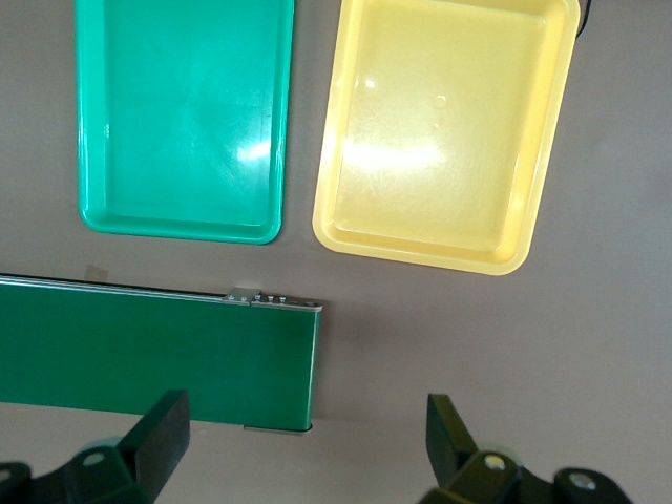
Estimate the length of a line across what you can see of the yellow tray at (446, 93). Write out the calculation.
Physical span ≈ 26.3 cm
Opposite edges: (327, 108), (551, 139)
Apparent span = √((551 - 327)² + (139 - 108)²) = 226 px
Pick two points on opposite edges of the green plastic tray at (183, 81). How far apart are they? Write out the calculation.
Physical span ≈ 25.1 cm
Opposite edges: (79, 122), (286, 122)
Apparent span = 286 - 79 = 207 px
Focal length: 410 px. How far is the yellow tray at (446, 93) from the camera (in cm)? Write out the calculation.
Distance from the camera = focal length × physical span / apparent span = 410 × 26.3 / 226 = 47.7 cm
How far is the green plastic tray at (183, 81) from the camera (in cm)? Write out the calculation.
Distance from the camera = focal length × physical span / apparent span = 410 × 25.1 / 207 = 49.7 cm
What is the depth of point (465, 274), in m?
0.523
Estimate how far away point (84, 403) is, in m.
0.489
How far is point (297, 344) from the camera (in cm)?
47.3
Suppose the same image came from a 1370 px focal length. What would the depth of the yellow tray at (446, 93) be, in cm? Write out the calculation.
Distance from the camera = focal length × physical span / apparent span = 1370 × 26.3 / 226 = 159.4 cm
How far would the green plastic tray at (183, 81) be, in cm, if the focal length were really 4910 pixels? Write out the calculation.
Distance from the camera = focal length × physical span / apparent span = 4910 × 25.1 / 207 = 595.4 cm
